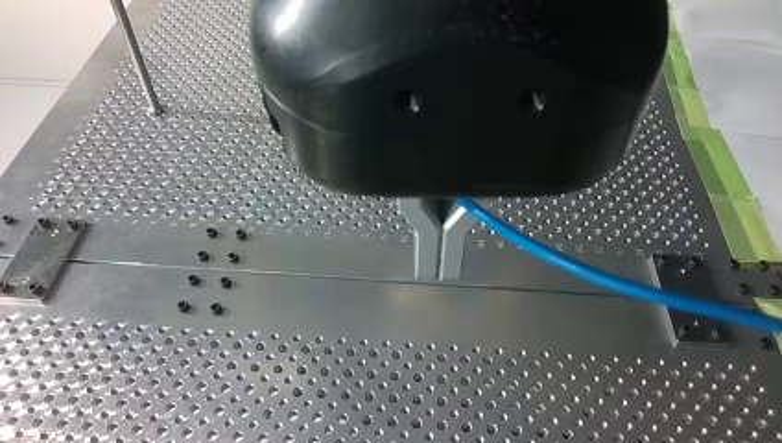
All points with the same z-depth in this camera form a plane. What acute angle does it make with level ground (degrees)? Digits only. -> 42
